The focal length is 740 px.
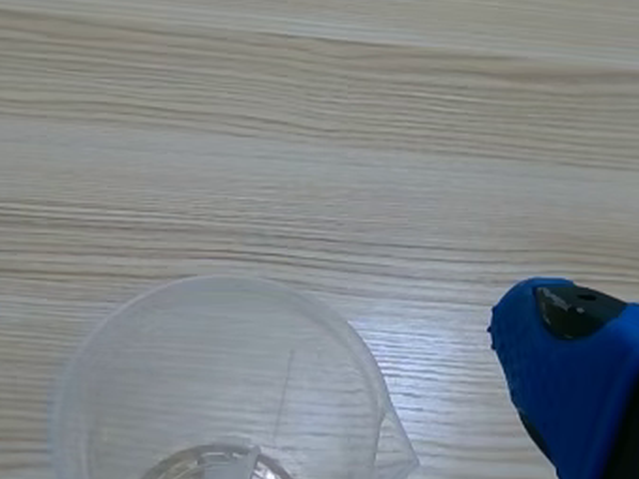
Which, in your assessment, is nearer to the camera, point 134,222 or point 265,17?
point 134,222

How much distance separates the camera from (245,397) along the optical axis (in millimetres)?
267

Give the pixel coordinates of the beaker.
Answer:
(224, 466)

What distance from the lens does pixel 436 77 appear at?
1.283 ft

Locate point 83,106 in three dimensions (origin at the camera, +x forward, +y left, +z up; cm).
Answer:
(34.6, 11.1, 6.2)

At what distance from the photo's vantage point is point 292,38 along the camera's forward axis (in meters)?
0.39

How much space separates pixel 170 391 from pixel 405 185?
0.480 feet

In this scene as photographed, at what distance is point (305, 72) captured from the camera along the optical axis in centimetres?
38.0

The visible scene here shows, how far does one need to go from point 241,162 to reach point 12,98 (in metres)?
0.11

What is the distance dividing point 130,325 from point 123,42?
0.17 m

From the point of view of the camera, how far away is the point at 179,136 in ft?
1.12

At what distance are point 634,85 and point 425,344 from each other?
0.22 meters

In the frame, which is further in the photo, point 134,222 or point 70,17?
point 70,17

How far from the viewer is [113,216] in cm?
30.8

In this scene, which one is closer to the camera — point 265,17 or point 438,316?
point 438,316

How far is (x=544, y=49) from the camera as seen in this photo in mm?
418

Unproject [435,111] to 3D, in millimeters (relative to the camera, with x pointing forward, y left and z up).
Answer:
(375, -58, 64)

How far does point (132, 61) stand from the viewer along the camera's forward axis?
36.8 cm
